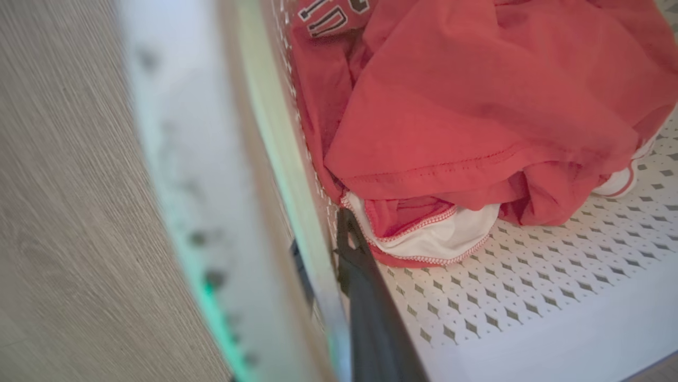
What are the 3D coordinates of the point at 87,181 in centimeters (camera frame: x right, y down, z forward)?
(-20.7, 0.0, 20.8)

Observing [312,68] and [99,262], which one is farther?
[99,262]

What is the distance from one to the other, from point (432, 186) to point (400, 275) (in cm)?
6.1

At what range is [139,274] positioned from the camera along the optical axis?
238 mm

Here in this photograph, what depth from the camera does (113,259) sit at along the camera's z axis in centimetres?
23.0

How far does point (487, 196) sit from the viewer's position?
145 mm

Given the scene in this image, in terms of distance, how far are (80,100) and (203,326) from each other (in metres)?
0.231

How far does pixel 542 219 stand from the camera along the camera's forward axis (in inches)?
6.45

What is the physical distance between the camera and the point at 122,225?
222 mm

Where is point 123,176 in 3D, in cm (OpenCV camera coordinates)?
(-17.8, -0.5, 21.1)

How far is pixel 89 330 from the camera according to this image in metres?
0.246

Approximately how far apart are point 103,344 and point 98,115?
0.764 feet

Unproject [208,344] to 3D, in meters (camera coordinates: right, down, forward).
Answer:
(-0.138, 0.174, 0.272)

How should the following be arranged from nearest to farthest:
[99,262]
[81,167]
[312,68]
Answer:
[312,68] → [81,167] → [99,262]

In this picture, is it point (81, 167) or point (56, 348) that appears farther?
point (56, 348)

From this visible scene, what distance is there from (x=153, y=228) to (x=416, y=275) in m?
0.224

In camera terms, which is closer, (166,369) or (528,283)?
(528,283)

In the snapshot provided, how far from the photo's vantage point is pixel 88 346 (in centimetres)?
25.1

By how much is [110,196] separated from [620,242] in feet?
1.246

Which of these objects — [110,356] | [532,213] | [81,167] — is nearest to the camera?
[532,213]

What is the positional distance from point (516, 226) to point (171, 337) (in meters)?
0.337

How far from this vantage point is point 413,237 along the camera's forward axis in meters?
0.151

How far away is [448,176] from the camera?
0.132m
